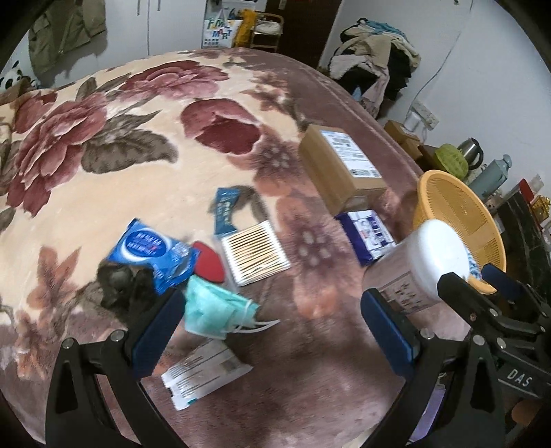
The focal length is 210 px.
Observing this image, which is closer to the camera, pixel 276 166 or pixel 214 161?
pixel 214 161

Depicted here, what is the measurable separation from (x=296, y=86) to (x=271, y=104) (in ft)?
0.553

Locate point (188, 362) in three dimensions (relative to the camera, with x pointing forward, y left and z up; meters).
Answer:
(0.193, 0.098, -0.151)

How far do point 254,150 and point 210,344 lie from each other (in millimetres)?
340

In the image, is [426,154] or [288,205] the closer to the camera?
[288,205]

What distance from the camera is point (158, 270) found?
20.2 cm

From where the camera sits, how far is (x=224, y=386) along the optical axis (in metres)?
0.198

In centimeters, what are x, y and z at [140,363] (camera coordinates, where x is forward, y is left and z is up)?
(5.7, 5.1, -5.1)

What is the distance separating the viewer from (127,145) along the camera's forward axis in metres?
0.351

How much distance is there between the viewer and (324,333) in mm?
248

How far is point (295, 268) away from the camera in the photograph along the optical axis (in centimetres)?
28.8

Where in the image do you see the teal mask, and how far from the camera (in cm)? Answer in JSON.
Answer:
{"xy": [215, 310], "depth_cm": 21.6}

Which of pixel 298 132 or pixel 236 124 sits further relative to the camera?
pixel 298 132

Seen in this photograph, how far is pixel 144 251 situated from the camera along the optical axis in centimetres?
21.0

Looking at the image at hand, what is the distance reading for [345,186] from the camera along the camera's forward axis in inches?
12.56

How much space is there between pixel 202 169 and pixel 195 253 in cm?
16.4

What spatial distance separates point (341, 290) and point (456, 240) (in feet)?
0.584

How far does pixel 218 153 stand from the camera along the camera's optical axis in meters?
0.362
